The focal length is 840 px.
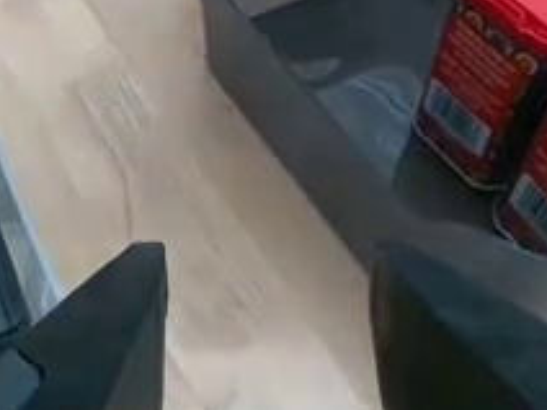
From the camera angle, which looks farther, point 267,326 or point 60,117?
point 60,117

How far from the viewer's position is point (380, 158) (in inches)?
13.27

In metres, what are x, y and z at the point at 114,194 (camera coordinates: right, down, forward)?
(-0.061, -0.004, 0.315)

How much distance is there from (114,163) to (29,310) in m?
0.131

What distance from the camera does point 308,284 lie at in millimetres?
301

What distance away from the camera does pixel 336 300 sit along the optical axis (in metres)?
0.299

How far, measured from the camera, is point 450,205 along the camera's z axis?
0.326 meters

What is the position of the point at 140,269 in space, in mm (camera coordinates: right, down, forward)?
(-15, 7, 94)

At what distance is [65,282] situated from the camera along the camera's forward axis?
0.964ft

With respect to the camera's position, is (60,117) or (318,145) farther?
(60,117)

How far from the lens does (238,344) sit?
11.28 inches

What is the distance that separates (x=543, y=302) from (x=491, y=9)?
94 millimetres

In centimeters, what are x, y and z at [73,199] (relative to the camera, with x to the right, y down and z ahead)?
(-7.6, -0.2, 31.2)

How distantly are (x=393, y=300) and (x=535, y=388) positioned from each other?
0.027m

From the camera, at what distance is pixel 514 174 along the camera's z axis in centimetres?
31.4

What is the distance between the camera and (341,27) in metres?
0.376

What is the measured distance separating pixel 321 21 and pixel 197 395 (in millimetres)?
182

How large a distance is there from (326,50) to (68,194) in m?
0.132

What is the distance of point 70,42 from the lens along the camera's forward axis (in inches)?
14.03

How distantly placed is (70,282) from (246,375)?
70mm
